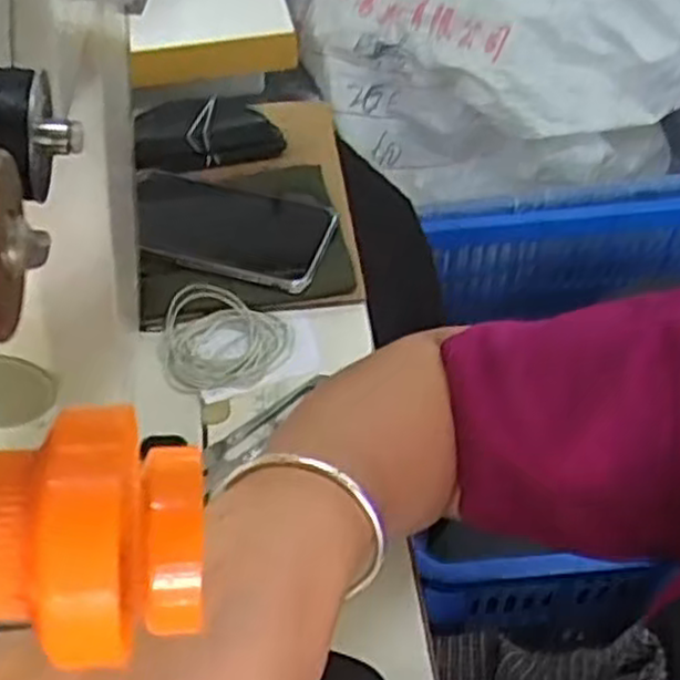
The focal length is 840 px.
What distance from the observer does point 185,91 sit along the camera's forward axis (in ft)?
2.83

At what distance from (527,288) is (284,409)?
0.57 metres

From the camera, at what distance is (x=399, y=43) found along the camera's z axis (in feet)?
3.27

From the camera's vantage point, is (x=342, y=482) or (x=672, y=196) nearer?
(x=342, y=482)

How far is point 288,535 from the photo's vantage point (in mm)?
270

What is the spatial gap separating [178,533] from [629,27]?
93.4cm

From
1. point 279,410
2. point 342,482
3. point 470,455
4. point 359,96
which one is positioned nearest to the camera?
point 342,482

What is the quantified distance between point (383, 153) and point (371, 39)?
0.14 meters

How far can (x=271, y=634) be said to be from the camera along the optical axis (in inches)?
9.45

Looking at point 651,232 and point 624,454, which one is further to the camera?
point 651,232

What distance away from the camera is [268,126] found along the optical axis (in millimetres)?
649

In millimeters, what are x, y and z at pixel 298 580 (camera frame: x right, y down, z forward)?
(-13, 73, 259)

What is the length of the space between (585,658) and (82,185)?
44.5cm

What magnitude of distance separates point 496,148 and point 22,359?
0.86 metres

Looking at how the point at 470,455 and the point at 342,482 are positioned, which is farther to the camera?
the point at 470,455

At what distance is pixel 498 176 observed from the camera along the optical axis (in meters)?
1.12

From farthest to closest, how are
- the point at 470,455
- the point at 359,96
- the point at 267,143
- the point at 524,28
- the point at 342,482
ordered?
the point at 359,96 > the point at 524,28 > the point at 267,143 > the point at 470,455 > the point at 342,482

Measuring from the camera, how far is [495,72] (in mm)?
938

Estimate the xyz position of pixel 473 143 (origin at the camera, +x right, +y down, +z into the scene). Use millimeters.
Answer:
(176, -259, 1085)

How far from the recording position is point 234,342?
56.2 centimetres

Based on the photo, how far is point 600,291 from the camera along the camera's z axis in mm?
1010

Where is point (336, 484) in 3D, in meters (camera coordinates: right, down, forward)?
(-0.001, 0.051, 0.298)

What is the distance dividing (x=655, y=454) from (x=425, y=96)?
2.588 ft
